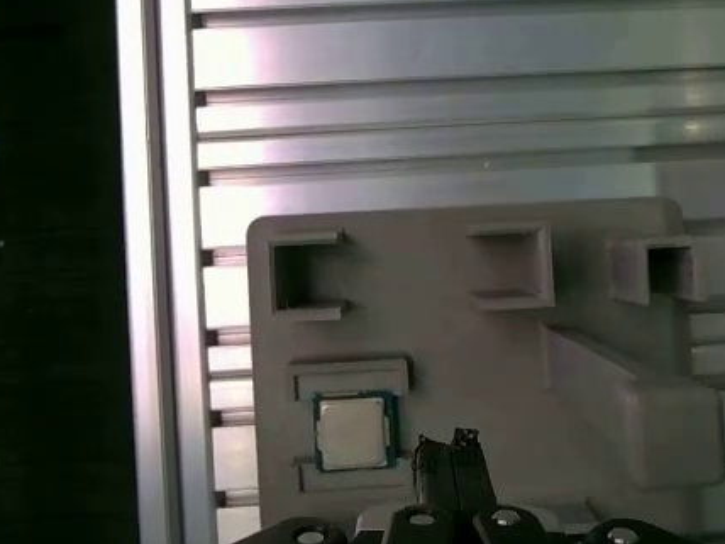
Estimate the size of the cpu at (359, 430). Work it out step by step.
Real size ≈ 4.0 cm
Opposite edges: (313, 433), (398, 429)
Size in the image = √((398 - 313)² + (433 - 429)²) = 85 px
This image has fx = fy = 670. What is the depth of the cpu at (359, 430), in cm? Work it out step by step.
Depth = focal length × real size / size in the image = 670 × 4.0 / 85 = 31.5 cm
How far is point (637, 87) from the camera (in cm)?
34.7
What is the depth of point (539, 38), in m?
0.345
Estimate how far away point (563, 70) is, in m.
0.345
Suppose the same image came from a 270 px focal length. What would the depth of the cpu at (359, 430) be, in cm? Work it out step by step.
Depth = focal length × real size / size in the image = 270 × 4.0 / 85 = 12.7 cm
